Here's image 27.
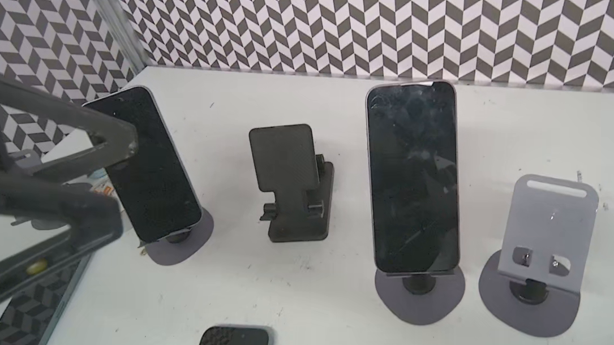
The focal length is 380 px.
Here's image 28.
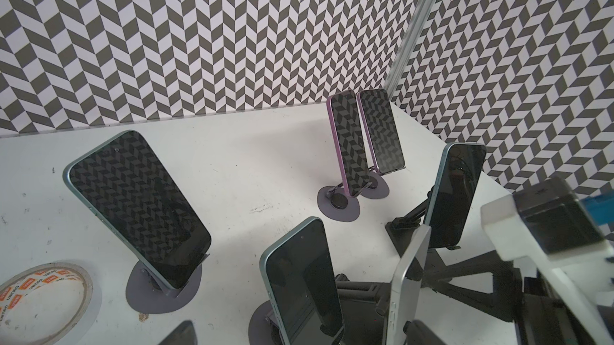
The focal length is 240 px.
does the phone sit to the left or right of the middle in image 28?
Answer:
Left
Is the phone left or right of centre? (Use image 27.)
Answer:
Right
